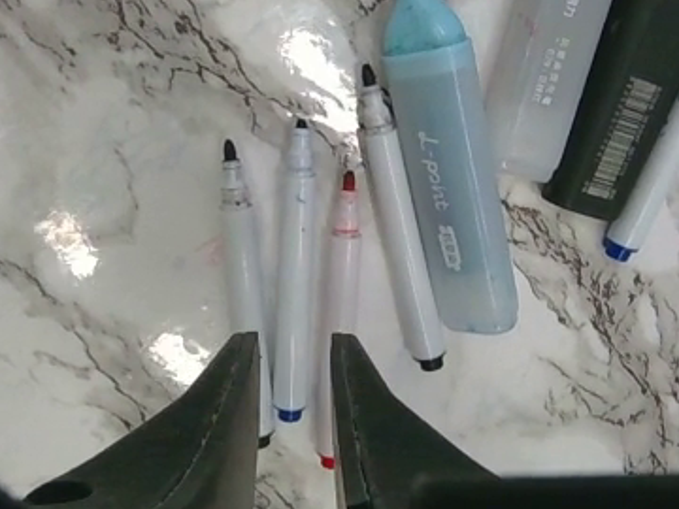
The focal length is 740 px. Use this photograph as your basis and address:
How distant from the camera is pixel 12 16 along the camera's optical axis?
6.83 inches

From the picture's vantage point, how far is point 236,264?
0.662 feet

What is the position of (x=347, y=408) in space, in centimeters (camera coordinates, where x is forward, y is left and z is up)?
(10.2, -0.1, -2.1)

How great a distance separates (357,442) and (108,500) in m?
0.031

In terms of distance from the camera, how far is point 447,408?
229mm

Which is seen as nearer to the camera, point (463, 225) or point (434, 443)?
point (434, 443)

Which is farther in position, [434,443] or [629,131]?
[629,131]

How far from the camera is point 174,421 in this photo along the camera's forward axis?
9.8 cm

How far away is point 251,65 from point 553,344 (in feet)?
0.406

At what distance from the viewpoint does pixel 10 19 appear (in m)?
0.174

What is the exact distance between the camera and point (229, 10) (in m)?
0.182

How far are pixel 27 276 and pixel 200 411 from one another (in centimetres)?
11.3

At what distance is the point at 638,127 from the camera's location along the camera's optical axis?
0.198 meters

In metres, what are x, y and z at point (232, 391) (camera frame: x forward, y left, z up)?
(0.110, 0.016, -0.020)

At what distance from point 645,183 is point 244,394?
0.143 meters

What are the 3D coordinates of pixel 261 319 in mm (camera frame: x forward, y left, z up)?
(208, 22, -18)

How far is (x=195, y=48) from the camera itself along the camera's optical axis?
0.184 meters

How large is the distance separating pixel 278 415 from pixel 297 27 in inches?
4.21

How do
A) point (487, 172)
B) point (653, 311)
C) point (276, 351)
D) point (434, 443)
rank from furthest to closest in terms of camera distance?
point (653, 311) > point (276, 351) > point (487, 172) > point (434, 443)

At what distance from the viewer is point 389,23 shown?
0.182 metres

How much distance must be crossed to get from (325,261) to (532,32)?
8.0cm

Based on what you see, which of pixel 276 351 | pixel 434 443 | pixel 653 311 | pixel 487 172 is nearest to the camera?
pixel 434 443

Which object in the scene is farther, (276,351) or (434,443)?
(276,351)
